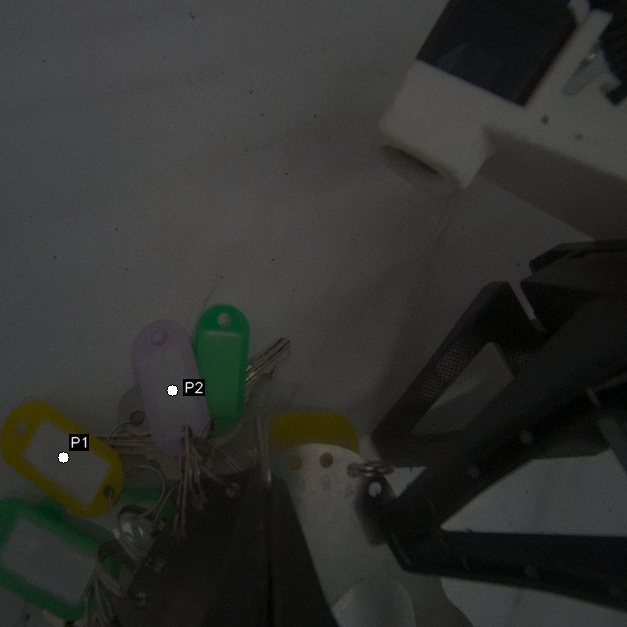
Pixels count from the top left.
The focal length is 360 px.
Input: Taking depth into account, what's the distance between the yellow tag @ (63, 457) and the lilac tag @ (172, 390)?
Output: 4.1 cm
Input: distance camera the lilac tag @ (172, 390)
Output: 13.9 cm
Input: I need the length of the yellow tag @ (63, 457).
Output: 4.7 cm
